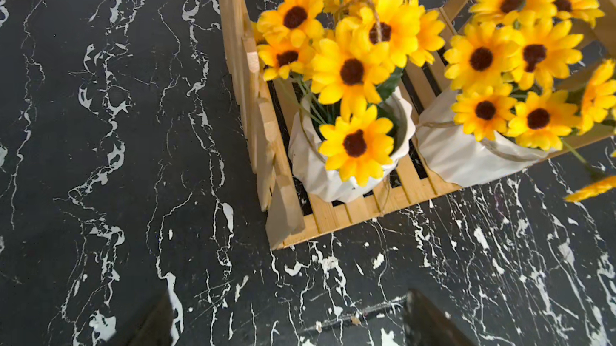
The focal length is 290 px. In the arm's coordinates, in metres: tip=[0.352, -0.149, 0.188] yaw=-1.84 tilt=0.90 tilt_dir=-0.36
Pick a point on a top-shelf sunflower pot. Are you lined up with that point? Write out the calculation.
Top-shelf sunflower pot: pixel (331, 72)
Going straight down, the gripper lands at: (266, 290)
Error right in the image ≈ 0.017 m
Error up in the image ≈ 0.085 m
Image right, in the arm's axes = (cos(yaw), sin(yaw)) = (cos(-1.84), sin(-1.84)) = (-0.266, -0.964)
Image up, in the arm's axes = (-sin(yaw), cos(yaw)) = (0.964, -0.266)
Move = error right × image right + error up × image up = 0.017 × (-0.266, -0.964) + 0.085 × (0.964, -0.266) = (0.077, -0.039) m
Target = tip + move = (0.352, -0.149) + (0.077, -0.039) = (0.429, -0.188) m
Distance to move = √(0.077² + (-0.039)²) = 0.086 m
Lined up (within 0.02 m)? 0.086 ≥ 0.02, so no
